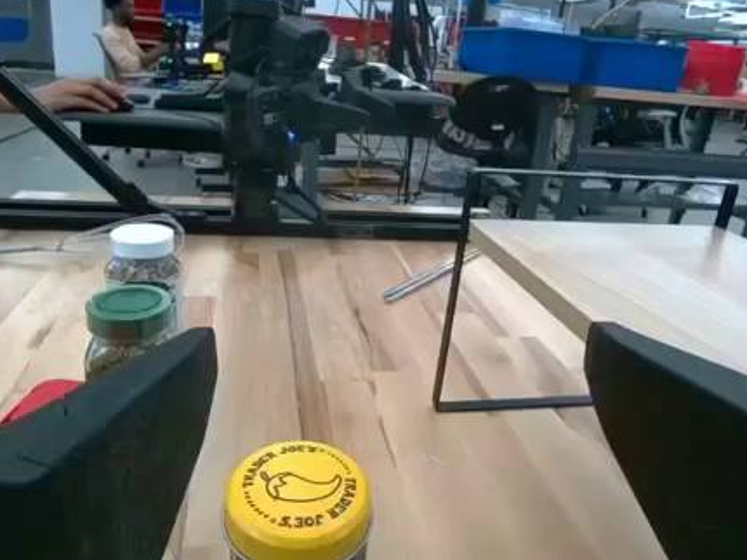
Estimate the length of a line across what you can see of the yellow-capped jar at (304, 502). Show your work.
Physical size ≈ 4.7 cm
Endpoints: (224, 502), (370, 502)
Apparent size = 370 − 224 = 146 px
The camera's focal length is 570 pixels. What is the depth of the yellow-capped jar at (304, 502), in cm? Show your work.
Depth = focal length × physical size / apparent size = 570 × 4.7 / 146 = 18.3 cm
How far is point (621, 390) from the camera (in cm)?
9.5
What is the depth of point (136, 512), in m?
0.075
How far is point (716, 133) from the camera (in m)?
3.316
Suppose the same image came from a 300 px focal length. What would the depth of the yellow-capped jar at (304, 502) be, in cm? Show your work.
Depth = focal length × physical size / apparent size = 300 × 4.7 / 146 = 9.7 cm
